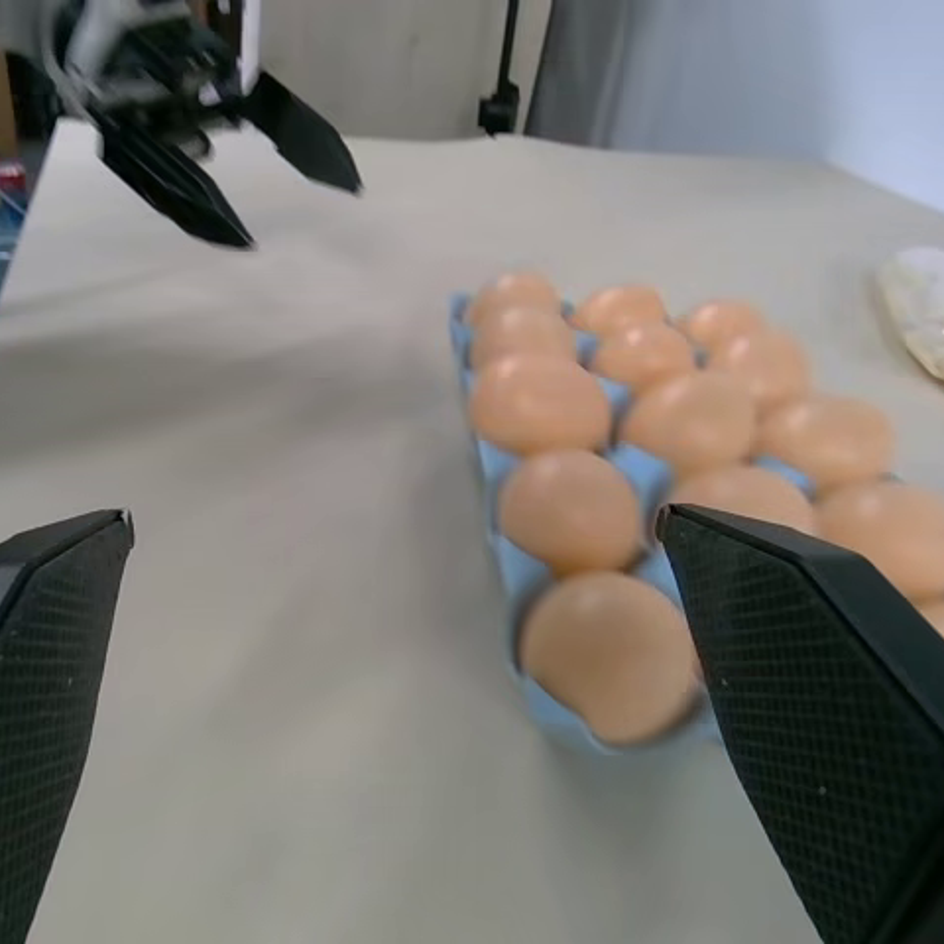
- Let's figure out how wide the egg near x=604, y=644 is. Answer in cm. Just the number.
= 4.4
